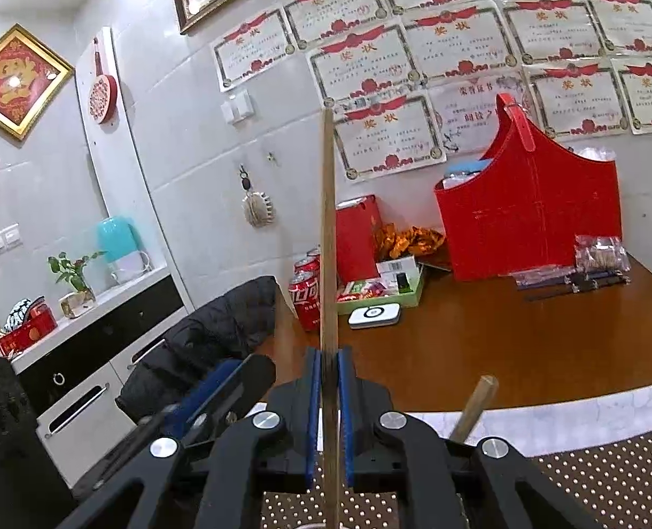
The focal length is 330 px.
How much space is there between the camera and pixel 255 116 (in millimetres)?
917

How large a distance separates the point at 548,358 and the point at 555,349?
0.022 meters

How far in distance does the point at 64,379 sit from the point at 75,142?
1104 millimetres

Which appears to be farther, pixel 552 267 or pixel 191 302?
pixel 191 302

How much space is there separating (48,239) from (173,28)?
99.7cm

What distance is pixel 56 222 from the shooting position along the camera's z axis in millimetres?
1081

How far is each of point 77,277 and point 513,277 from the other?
141.1cm

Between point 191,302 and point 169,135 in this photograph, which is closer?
point 169,135

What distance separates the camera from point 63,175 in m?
1.123

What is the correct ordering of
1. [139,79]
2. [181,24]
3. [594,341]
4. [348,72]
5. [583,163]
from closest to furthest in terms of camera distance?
[594,341]
[583,163]
[348,72]
[181,24]
[139,79]

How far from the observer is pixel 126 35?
96.4 cm

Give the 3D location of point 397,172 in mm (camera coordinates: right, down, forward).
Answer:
(188, -243, 829)

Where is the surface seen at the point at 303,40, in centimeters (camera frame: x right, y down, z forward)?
(-6.5, -63.4, 77.4)

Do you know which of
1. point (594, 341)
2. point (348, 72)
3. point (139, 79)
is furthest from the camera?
point (139, 79)

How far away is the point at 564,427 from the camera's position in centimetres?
24.5

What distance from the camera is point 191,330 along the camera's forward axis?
2.149 feet

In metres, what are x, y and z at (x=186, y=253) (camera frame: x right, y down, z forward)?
(-0.560, -0.046, 1.246)

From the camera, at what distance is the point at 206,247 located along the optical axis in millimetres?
1189

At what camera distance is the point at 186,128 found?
40.51 inches

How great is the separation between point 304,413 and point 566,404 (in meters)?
0.352

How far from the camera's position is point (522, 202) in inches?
21.67

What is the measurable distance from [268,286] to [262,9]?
83.7 cm
